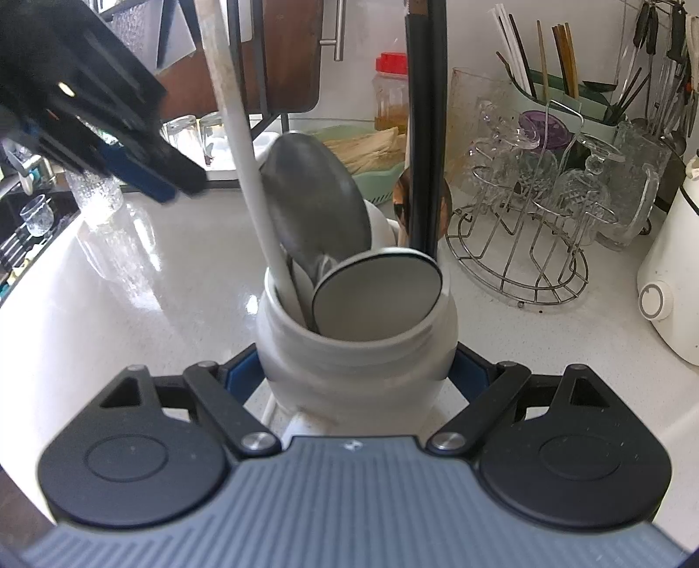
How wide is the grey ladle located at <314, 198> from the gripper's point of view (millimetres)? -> Around 26 mm, I'd say.
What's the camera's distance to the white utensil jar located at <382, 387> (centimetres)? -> It's roughly 8.9 cm from the lens.
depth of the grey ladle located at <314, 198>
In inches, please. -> Looks like 3.4 in.
